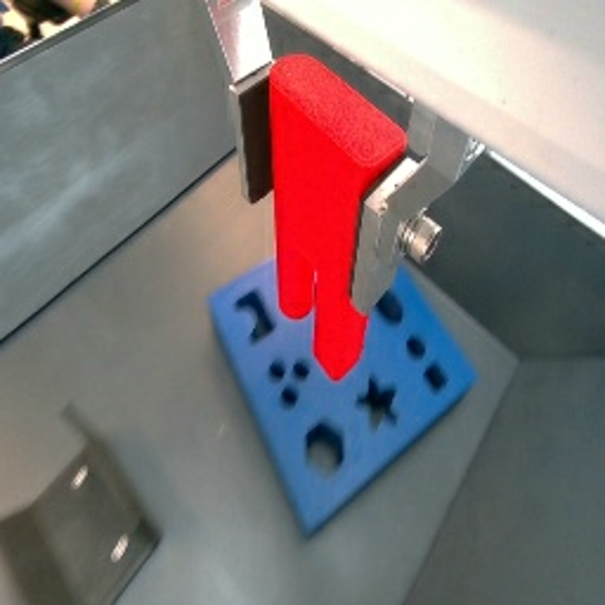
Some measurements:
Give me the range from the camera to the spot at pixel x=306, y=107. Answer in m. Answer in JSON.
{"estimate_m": 0.12}

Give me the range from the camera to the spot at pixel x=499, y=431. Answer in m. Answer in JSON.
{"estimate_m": 0.42}

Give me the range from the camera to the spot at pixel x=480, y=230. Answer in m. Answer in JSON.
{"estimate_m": 0.45}

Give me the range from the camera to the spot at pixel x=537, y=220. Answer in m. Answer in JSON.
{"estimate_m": 0.40}

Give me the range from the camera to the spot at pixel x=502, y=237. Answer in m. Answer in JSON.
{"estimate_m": 0.44}

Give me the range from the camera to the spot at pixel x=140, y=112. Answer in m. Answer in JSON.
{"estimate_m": 0.54}

